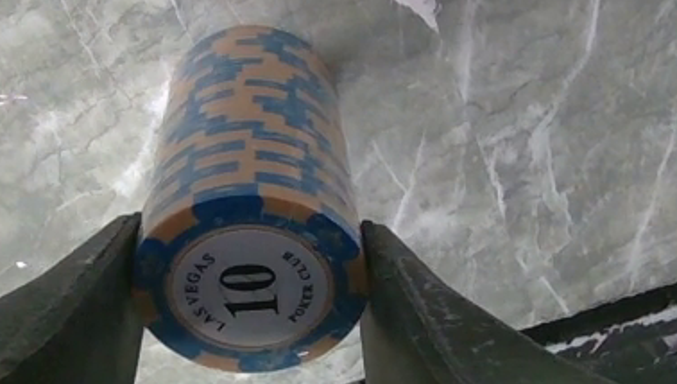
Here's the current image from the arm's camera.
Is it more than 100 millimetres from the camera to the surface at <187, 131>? yes
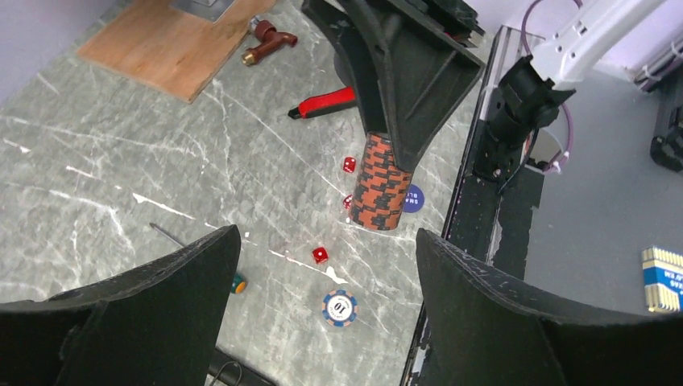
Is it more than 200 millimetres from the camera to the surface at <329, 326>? yes
